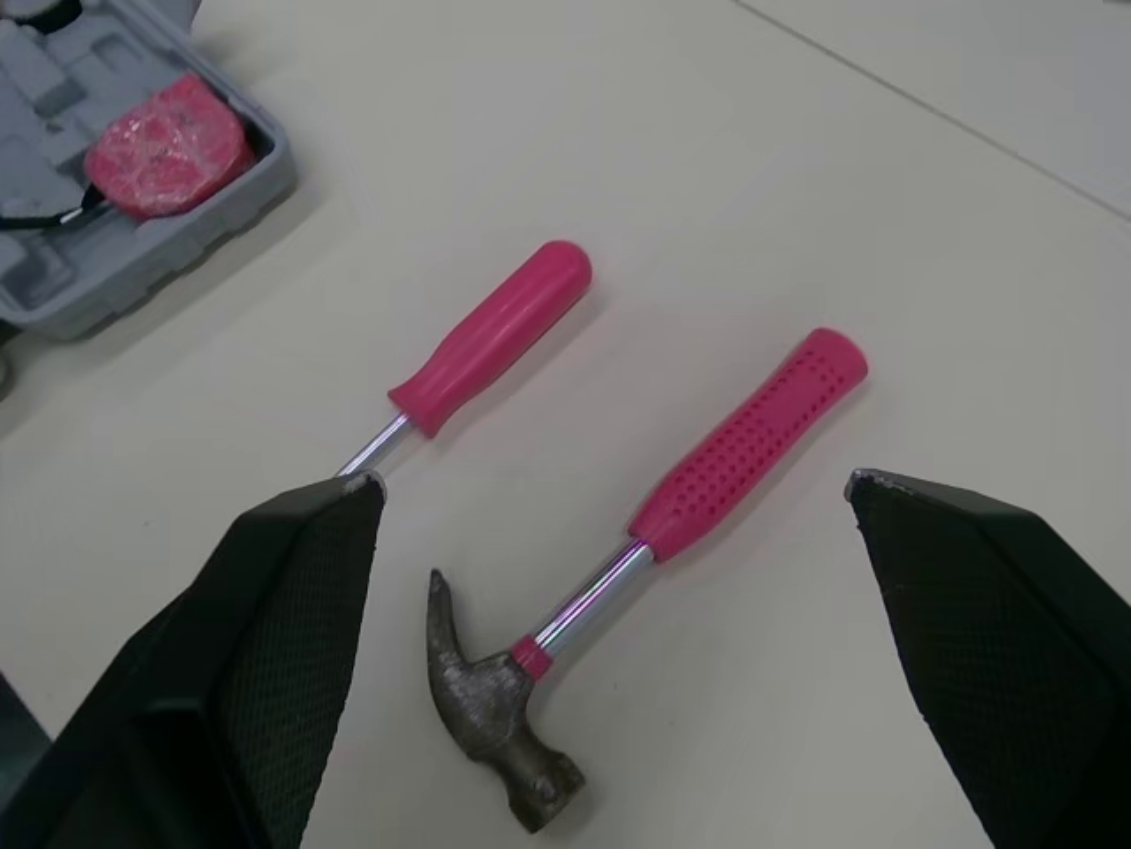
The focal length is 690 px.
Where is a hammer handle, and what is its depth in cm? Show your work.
Pixel: (713, 478)
Edge pixels: (724, 422), (771, 468)
Size in pixels = √((771 − 724)² + (468 − 422)²) = 66 px
Real size ≈ 2.1 cm
Distance from the camera = focal length × real size ÷ size in pixels = 690 × 2.1 ÷ 66 = 22.0 cm
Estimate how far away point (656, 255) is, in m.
0.27
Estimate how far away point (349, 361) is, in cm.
25.1
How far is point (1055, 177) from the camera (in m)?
0.28
